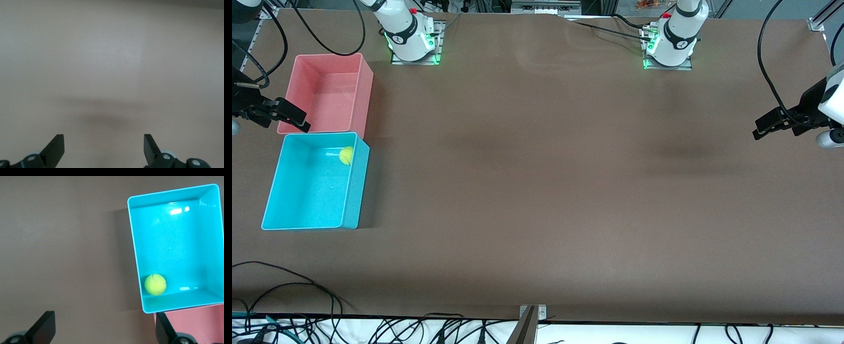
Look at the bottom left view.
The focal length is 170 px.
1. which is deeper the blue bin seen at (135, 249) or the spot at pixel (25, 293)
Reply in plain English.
It would be the spot at pixel (25, 293).
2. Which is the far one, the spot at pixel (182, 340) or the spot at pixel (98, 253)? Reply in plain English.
It's the spot at pixel (98, 253).
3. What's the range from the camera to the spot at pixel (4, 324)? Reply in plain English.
It's about 61.4 centimeters away.
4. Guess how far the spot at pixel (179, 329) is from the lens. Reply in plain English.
Estimated at 57.7 centimeters.
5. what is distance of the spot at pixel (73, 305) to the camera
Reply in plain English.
I'd say 59.2 centimeters.
